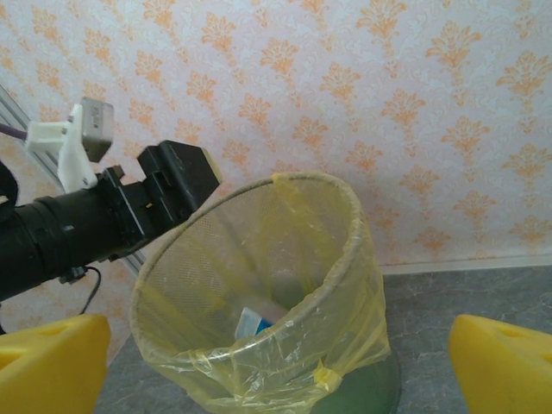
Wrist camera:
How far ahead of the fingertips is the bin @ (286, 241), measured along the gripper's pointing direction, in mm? 351 millimeters more.
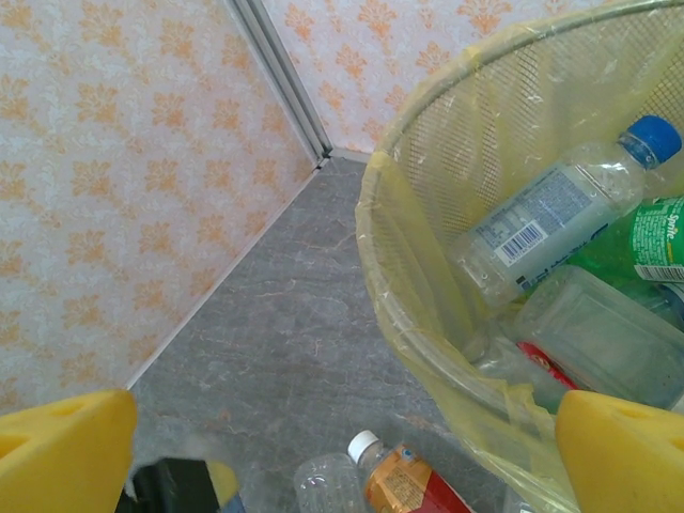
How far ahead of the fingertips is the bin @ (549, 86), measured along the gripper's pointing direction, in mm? 230 millimeters more.
